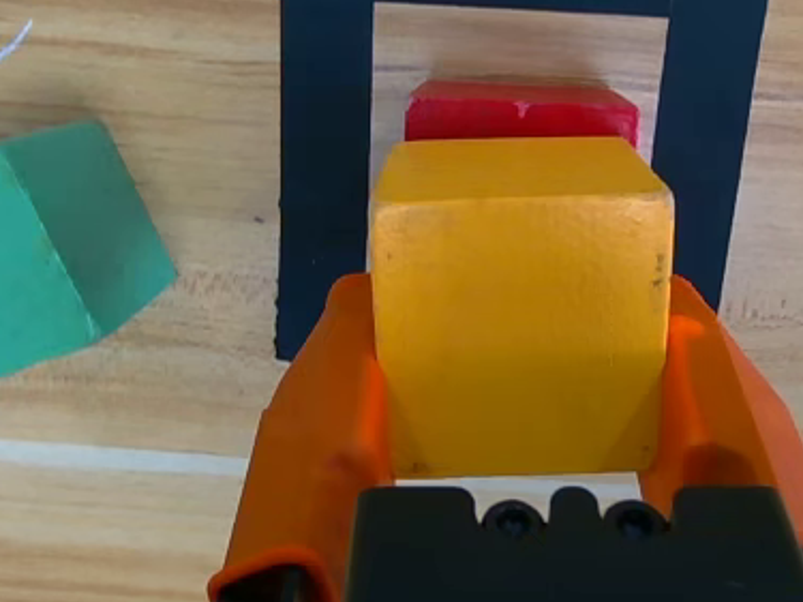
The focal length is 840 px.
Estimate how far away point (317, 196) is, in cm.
18.8
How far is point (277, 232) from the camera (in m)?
0.190
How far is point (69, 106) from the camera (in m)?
0.184
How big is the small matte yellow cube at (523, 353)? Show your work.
Physical span ~ 4.9 cm
Edges: (519, 141), (526, 473)
Span in pixels = sqrt((526 - 519)**2 + (473 - 141)**2) = 332 px
